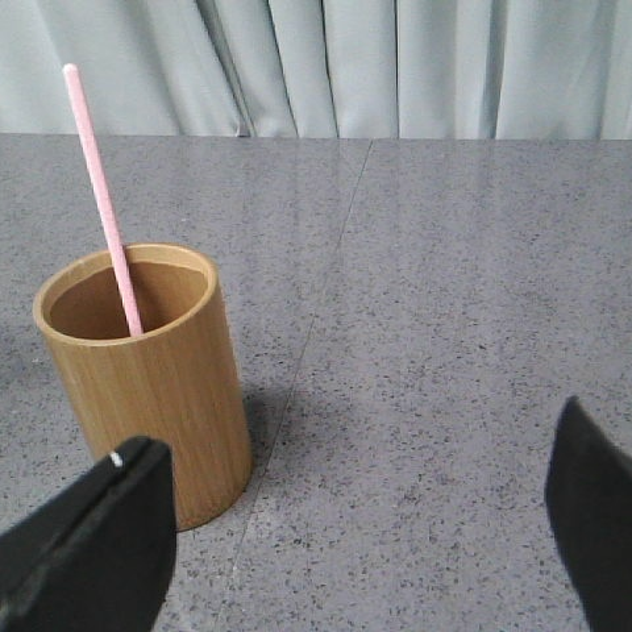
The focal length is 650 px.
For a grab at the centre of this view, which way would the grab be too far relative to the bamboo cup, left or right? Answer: right
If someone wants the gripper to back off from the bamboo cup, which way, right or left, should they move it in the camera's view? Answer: right
